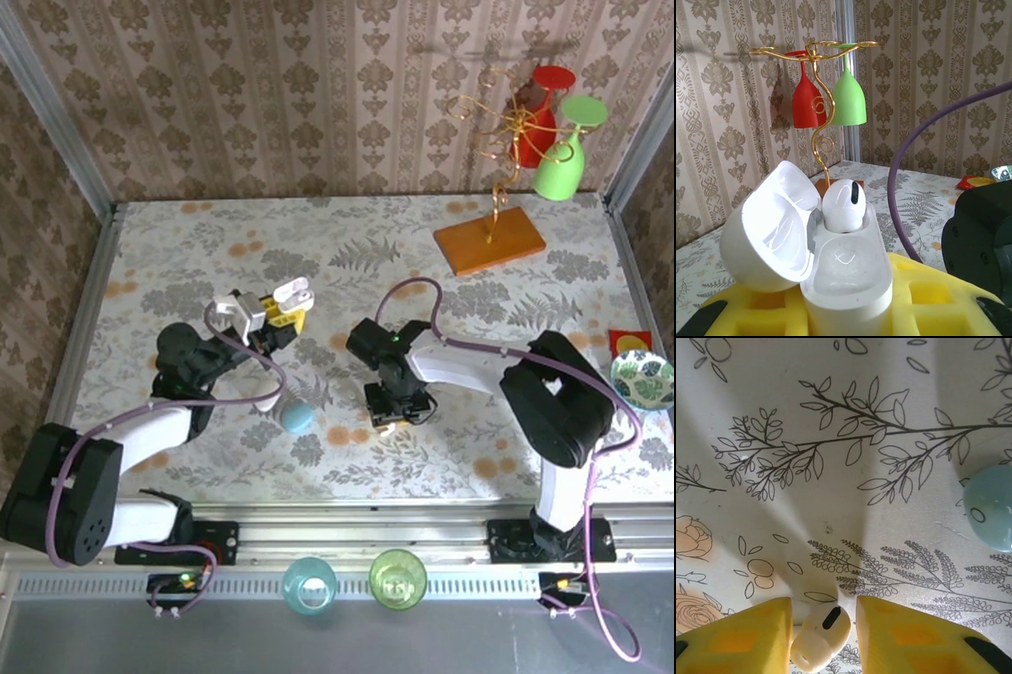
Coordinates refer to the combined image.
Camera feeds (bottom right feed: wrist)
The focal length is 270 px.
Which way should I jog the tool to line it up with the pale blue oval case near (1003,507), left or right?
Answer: Looks like right.
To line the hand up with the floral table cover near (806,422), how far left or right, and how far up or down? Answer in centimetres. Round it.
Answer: Adjust 1 centimetre left and 6 centimetres up.
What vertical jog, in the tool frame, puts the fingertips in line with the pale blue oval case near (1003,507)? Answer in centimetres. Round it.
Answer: Around 5 centimetres up, I think.
